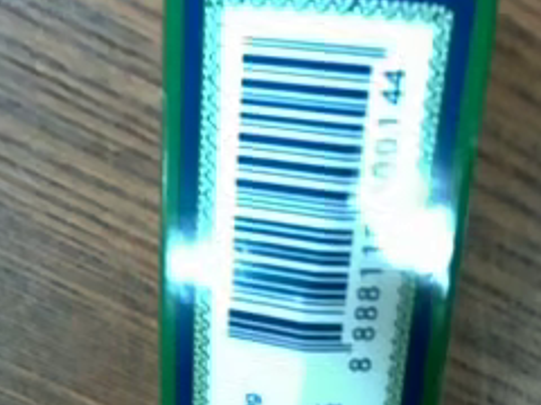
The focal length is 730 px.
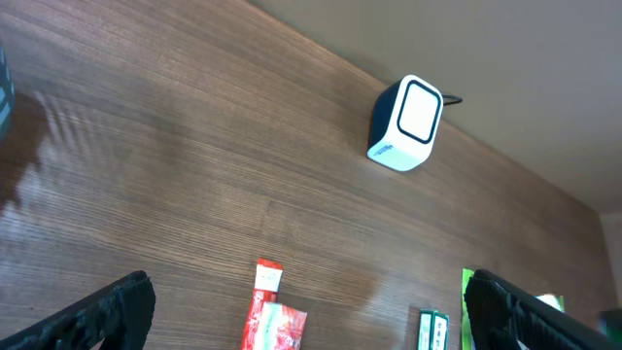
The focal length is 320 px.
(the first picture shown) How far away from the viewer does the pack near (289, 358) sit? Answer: Roughly 6.3 centimetres
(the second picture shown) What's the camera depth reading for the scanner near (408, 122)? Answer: Roughly 46.3 centimetres
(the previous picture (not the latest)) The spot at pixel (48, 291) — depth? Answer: Roughly 9.7 centimetres
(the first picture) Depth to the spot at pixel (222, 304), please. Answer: Roughly 6.3 centimetres
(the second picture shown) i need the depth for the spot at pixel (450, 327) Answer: Roughly 48.1 centimetres
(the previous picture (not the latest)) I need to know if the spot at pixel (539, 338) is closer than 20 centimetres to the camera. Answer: Yes
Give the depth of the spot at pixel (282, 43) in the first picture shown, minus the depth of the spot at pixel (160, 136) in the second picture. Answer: -29.3 centimetres
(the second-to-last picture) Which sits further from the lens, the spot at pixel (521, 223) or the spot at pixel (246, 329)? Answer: The spot at pixel (521, 223)
